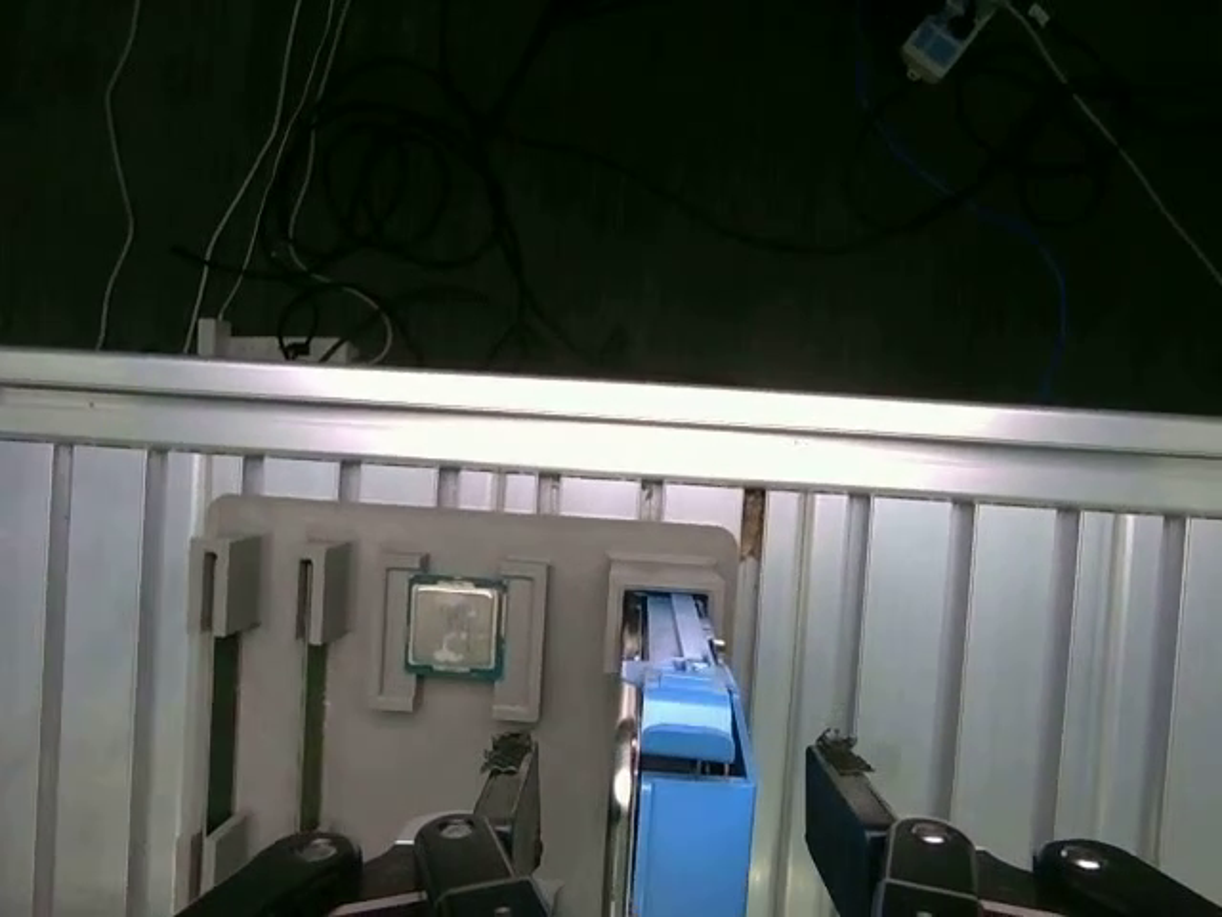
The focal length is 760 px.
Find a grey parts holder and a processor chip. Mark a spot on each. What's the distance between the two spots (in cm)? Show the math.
Grey parts holder: pixel (354, 744), depth ≈ 29.3 cm
Processor chip: pixel (451, 612), depth ≈ 27.8 cm
Gap in the image plane ≈ 6.9 cm
Depth gap = 29.3 − 27.8 = 1.5 cm
Distance = √(gap in the image plane² + depth gap²) = √(6.9² + 1.5²) = 7.1 cm
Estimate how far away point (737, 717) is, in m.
0.141
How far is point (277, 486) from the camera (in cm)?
30.0
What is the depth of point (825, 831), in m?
0.127
